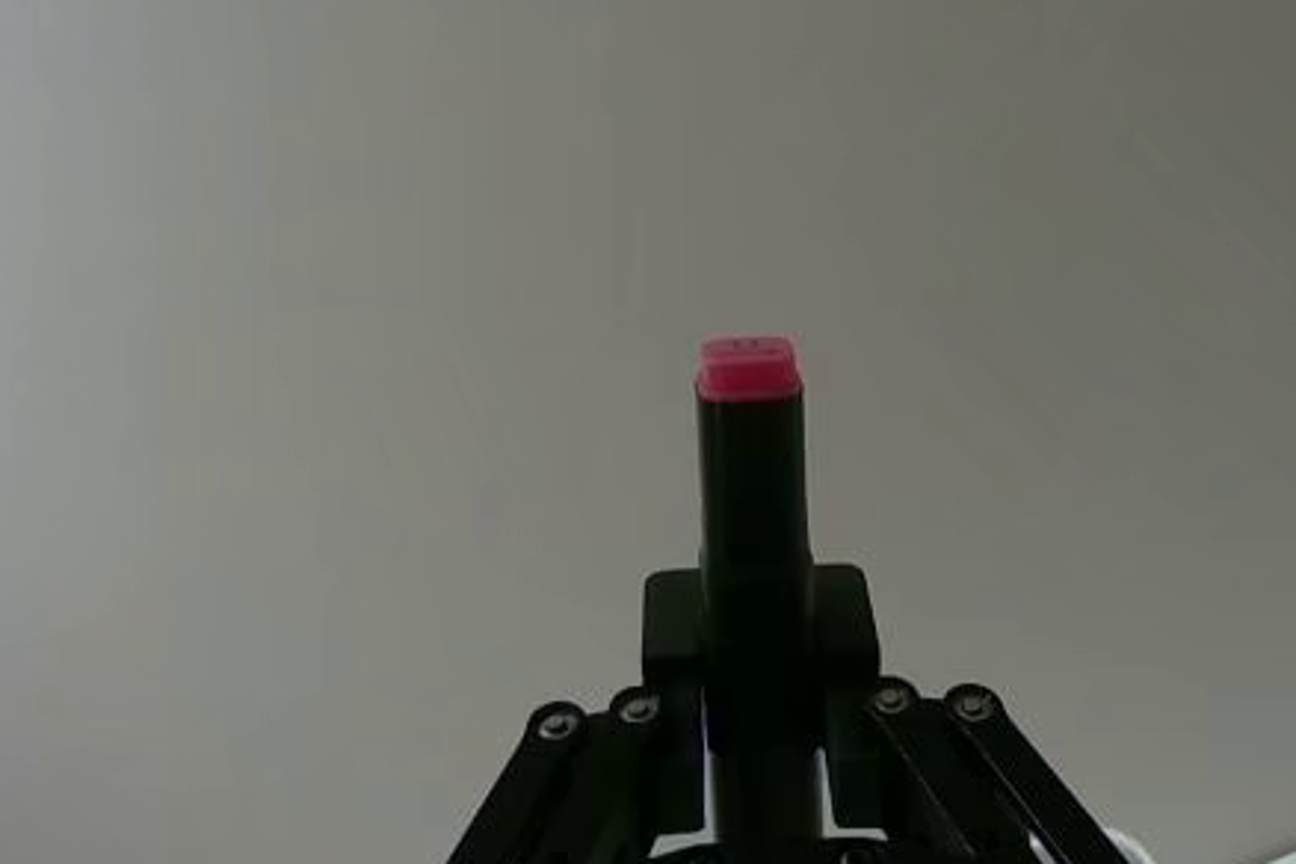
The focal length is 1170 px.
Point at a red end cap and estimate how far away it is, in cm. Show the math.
Location: (744, 365)
Endpoints: (699, 369), (797, 369)
Size in pixels = 797 - 699 = 98 px
Physical size ≈ 1.3 cm
Depth = focal length * physical size / size in pixels = 1170 * 1.3 / 98 = 15.5 cm
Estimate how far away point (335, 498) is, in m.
0.46
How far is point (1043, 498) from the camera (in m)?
0.36
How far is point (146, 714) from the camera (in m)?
0.56
